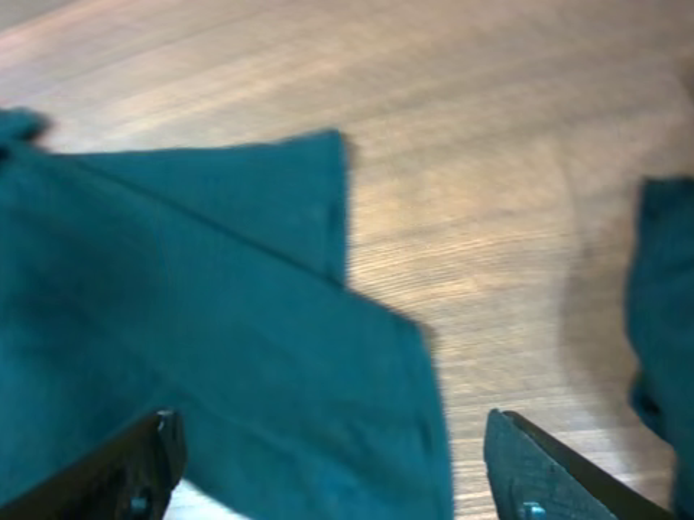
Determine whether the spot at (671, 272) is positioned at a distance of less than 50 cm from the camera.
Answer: yes
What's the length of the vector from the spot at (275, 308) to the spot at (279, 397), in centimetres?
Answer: 6.3 cm
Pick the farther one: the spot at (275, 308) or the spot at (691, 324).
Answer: the spot at (275, 308)
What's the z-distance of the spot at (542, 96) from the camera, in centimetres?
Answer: 33.8 cm
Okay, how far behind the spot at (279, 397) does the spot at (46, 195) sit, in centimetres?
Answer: 8.4 cm
